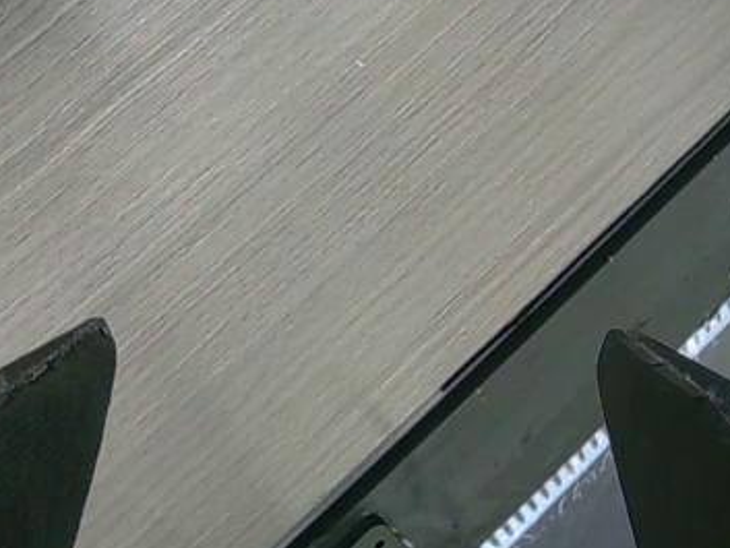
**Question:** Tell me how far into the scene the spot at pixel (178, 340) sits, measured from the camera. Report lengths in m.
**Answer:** 0.342

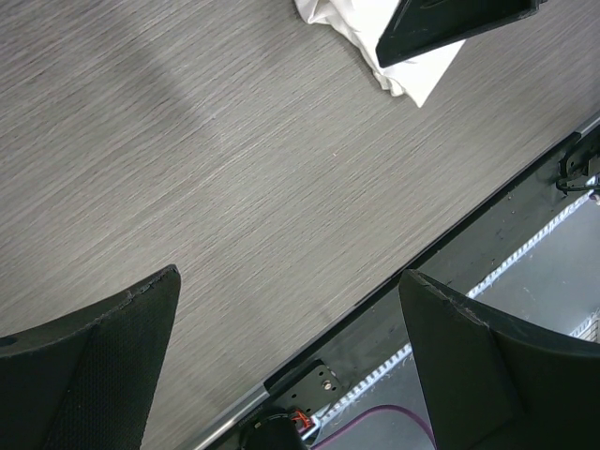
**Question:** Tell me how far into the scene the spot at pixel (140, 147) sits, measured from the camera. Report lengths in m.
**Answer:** 0.257

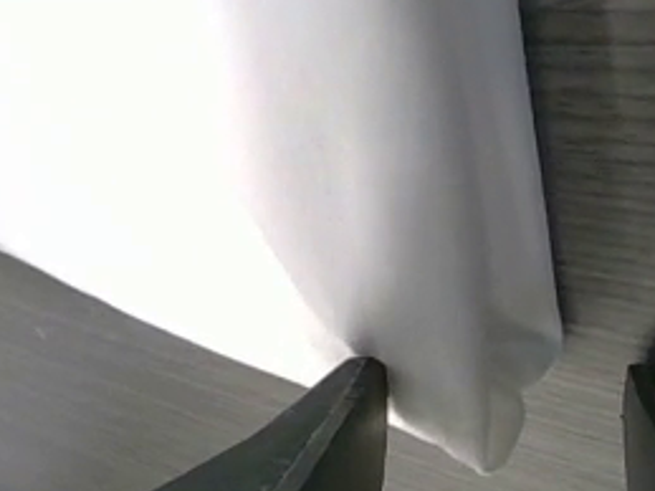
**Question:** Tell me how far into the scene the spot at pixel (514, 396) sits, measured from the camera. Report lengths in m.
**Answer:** 0.149

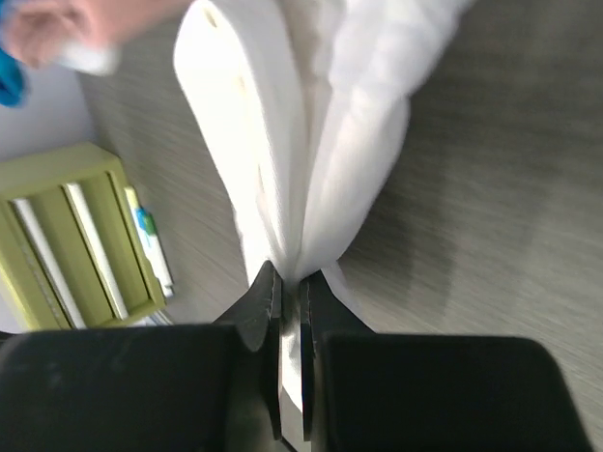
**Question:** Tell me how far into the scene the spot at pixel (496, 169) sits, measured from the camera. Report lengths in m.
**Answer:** 0.160

